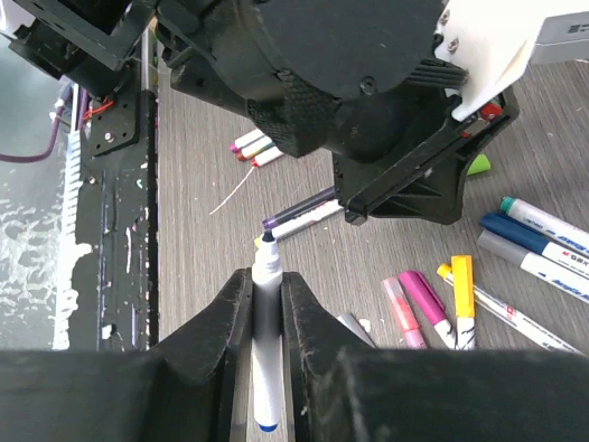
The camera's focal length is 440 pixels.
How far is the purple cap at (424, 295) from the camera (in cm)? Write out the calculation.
Physical size ~ 4.0 cm
Endpoints: (406, 271), (442, 320)
Apparent size = sqrt((442 - 406)**2 + (320 - 271)**2) = 61 px
Distance from the camera = focal length * physical size / apparent size = 440 * 4.0 / 61 = 28.9 cm
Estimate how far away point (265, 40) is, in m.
0.111
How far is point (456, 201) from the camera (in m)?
0.270
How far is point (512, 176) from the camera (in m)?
0.305
